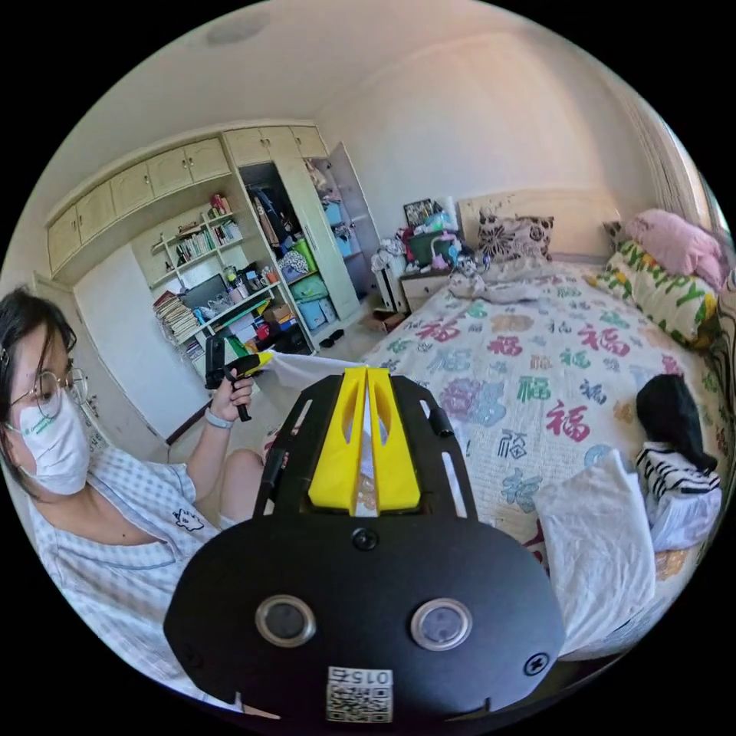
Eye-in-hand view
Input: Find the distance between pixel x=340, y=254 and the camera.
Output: 2.41 m
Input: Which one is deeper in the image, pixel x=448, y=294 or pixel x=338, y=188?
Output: pixel x=338, y=188
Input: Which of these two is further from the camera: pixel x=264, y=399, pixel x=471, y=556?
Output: pixel x=264, y=399
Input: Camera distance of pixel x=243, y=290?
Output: 1.80 m
